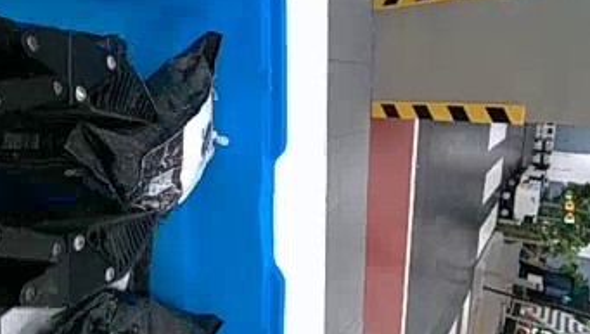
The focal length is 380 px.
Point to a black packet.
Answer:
(177, 156)

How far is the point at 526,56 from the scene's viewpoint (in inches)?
71.59

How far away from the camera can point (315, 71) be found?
39.9 centimetres

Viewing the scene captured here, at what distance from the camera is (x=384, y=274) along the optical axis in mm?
2907

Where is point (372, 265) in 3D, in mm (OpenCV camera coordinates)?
(550, 704, 2689)

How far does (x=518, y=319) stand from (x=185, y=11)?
458.67 inches

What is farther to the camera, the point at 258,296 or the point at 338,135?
the point at 338,135

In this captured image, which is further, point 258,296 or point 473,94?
point 473,94

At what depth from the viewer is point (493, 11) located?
6.143ft

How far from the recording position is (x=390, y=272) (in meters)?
3.003

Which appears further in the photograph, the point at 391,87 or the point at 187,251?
the point at 391,87

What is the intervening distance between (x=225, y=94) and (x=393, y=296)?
10.577 feet

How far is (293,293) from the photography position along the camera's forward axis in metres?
0.419

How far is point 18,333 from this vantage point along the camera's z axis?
0.162m

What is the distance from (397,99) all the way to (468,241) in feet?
13.641

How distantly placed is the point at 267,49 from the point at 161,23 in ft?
0.247

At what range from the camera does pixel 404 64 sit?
2.157 m

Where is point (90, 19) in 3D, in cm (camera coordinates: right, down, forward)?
(-12.2, -8.8, 21.6)
